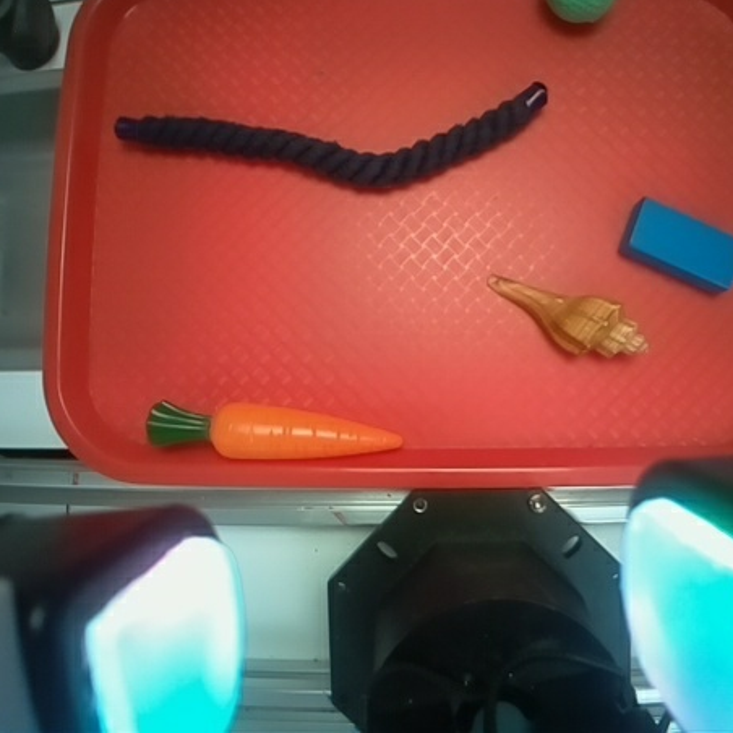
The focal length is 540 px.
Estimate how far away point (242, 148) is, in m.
0.277
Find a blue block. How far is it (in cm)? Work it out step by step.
Location: (685, 245)
Endpoints: (671, 276), (696, 220)
Apparent size = √((696 − 671)² + (276 − 220)²) = 61 px
Real size ≈ 3.2 cm
Depth = focal length × real size ÷ apparent size = 540 × 3.2 ÷ 61 = 28.3 cm
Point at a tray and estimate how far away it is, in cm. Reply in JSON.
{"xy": [93, 197], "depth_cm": 28.4}
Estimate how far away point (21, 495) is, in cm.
27.7
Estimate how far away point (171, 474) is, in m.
0.265
